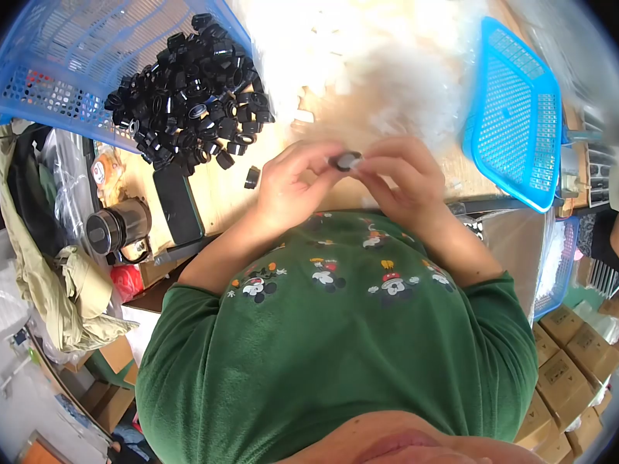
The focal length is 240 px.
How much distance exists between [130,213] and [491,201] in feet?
2.595

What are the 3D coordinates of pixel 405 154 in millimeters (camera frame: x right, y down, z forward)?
(87, -71, 196)

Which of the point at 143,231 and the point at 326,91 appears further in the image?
the point at 143,231

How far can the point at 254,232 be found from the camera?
0.282 metres

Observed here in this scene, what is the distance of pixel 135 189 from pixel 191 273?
284mm

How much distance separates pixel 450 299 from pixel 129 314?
104.2 cm

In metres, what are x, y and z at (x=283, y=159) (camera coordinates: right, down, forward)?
(-0.026, -0.074, 0.232)

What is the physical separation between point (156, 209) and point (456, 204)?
58.5 centimetres

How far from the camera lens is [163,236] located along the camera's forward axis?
0.432 metres

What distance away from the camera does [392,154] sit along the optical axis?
20.4 cm

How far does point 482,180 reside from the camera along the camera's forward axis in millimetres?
383

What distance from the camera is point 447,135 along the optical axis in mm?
343

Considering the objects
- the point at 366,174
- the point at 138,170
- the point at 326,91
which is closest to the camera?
the point at 366,174

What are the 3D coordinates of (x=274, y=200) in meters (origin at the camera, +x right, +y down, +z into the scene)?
(-0.036, -0.033, 0.249)

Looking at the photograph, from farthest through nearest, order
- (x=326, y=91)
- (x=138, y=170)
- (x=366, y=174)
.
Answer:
1. (x=138, y=170)
2. (x=326, y=91)
3. (x=366, y=174)

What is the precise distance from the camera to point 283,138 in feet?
1.218

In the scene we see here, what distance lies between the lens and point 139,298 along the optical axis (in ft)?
1.708

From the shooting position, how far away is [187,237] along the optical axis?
1.380ft

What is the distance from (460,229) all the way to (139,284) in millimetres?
710

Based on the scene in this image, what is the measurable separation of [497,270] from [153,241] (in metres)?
0.643

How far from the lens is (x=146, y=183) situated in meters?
0.401
